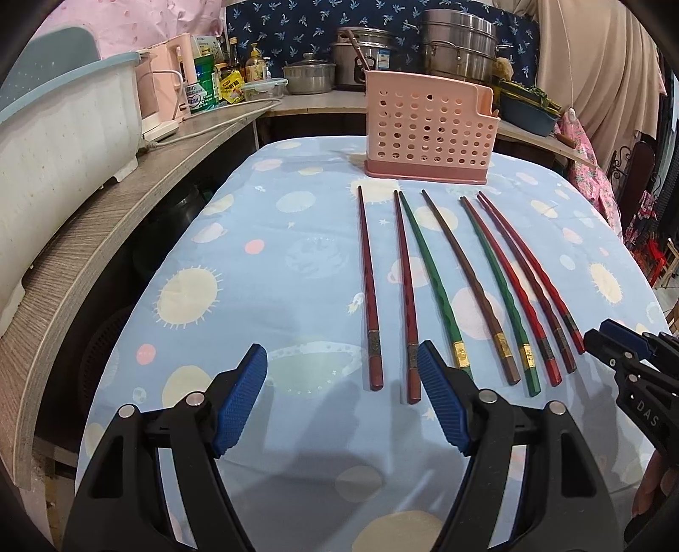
How far is the point at (349, 455) from me, looking through this camera? 12.0 cm
How far is the point at (230, 271) from me, looking through this camera? 21.8 cm
How far is the point at (291, 110) from me, looking through this camera? 55.1 cm
How far is the point at (405, 463) from me, looking through this camera? 11.5 cm
How far is the point at (184, 316) from me, looking through this camera? 18.5 cm
